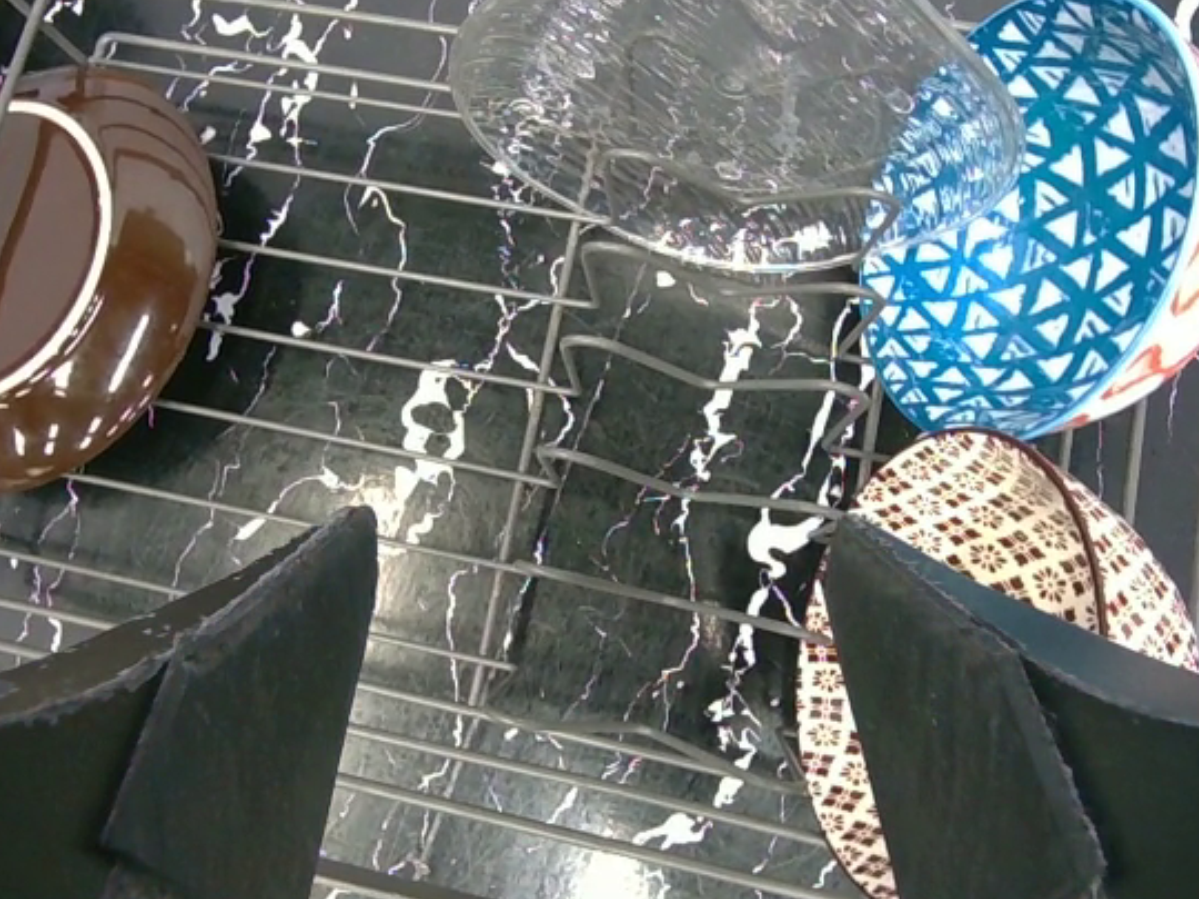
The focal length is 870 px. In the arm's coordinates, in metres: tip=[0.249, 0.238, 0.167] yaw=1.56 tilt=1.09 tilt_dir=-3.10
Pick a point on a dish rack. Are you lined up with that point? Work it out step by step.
Dish rack: at (589, 263)
Going straight down, the gripper lands at: (637, 576)
Error right in the image ≈ -0.016 m
Error up in the image ≈ 0.114 m
Image right, in the arm's axes = (cos(yaw), sin(yaw)) = (cos(1.56), sin(1.56)) = (0.011, 1.000)
Image up, in the arm's axes = (-sin(yaw), cos(yaw)) = (-1.000, 0.011)
Move = error right × image right + error up × image up = -0.016 × (0.011, 1.000) + 0.114 × (-1.000, 0.011) = (-0.114, -0.015) m
Goal = tip + move = (0.249, 0.238) + (-0.114, -0.015) = (0.135, 0.223) m
Length of the move = √((-0.114)² + (-0.015)²) = 0.115 m
Lined up (within 0.02 m)? 0.115 ≥ 0.02, so no
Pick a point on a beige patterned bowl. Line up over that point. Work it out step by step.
Beige patterned bowl: at (975, 500)
Going straight down, the gripper lands at: (637, 576)
Error right in the image ≈ 0.096 m
Error up in the image ≈ 0.017 m
Image right, in the arm's axes = (cos(yaw), sin(yaw)) = (cos(1.56), sin(1.56)) = (0.011, 1.000)
Image up, in the arm's axes = (-sin(yaw), cos(yaw)) = (-1.000, 0.011)
Move = error right × image right + error up × image up = 0.096 × (0.011, 1.000) + 0.017 × (-1.000, 0.011) = (-0.016, 0.096) m
Goal = tip + move = (0.249, 0.238) + (-0.016, 0.096) = (0.233, 0.334) m
Length of the move = √((-0.016)² + 0.096²) = 0.097 m
Lined up before the move (within 0.02 m)? 0.097 ≥ 0.02, so no
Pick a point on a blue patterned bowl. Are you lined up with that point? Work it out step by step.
Blue patterned bowl: at (1009, 325)
Going straight down, the gripper lands at: (637, 576)
Error right in the image ≈ 0.118 m
Error up in the image ≈ 0.075 m
Image right, in the arm's axes = (cos(yaw), sin(yaw)) = (cos(1.56), sin(1.56)) = (0.011, 1.000)
Image up, in the arm's axes = (-sin(yaw), cos(yaw)) = (-1.000, 0.011)
Move = error right × image right + error up × image up = 0.118 × (0.011, 1.000) + 0.075 × (-1.000, 0.011) = (-0.074, 0.119) m
Goal = tip + move = (0.249, 0.238) + (-0.074, 0.119) = (0.175, 0.357) m
Length of the move = √((-0.074)² + 0.119²) = 0.140 m
Lined up (within 0.02 m)? 0.140 ≥ 0.02, so no
